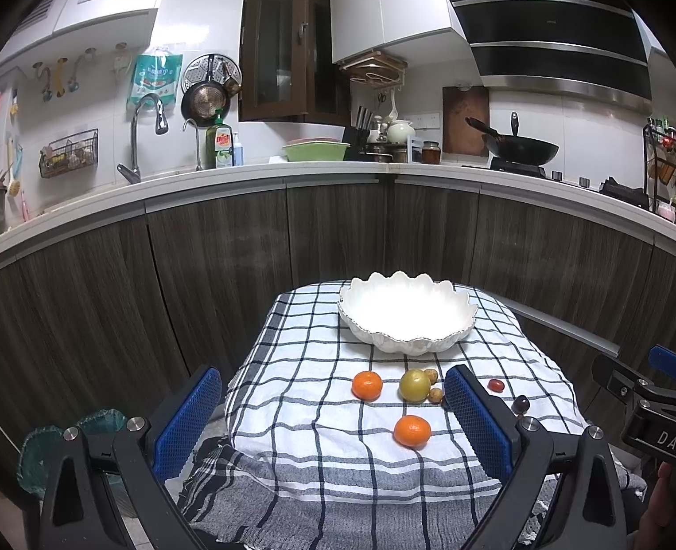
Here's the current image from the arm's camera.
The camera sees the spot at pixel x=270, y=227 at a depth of 75.2 centimetres.
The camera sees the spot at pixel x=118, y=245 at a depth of 48.6 centimetres.
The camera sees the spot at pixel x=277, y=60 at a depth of 109.2 centimetres.
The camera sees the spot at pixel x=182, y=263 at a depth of 61.0 centimetres.
